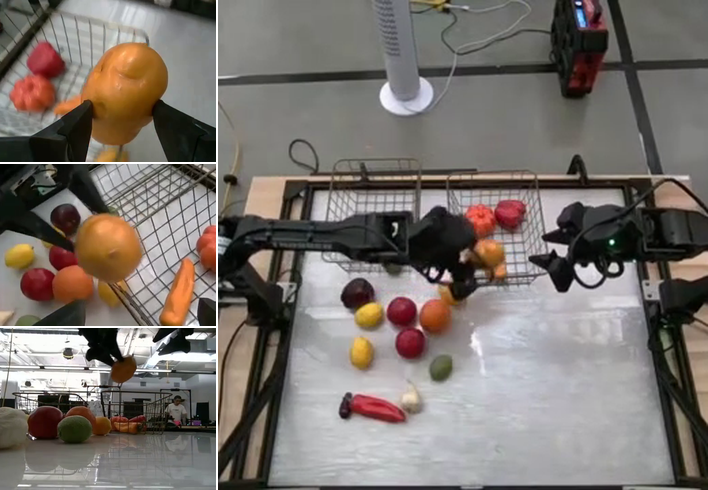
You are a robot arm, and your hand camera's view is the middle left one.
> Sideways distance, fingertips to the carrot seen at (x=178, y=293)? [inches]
right 3.1
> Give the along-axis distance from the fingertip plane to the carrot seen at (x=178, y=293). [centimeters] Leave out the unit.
21.0
